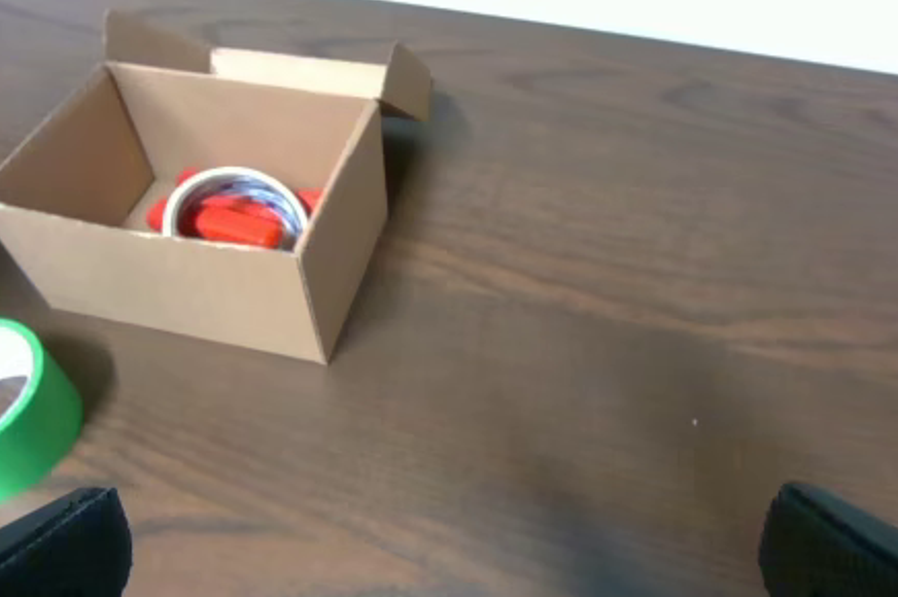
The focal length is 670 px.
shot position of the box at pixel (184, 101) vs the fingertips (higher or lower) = higher
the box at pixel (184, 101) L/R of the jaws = left
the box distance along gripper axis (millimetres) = 373
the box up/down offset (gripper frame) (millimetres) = 4 up
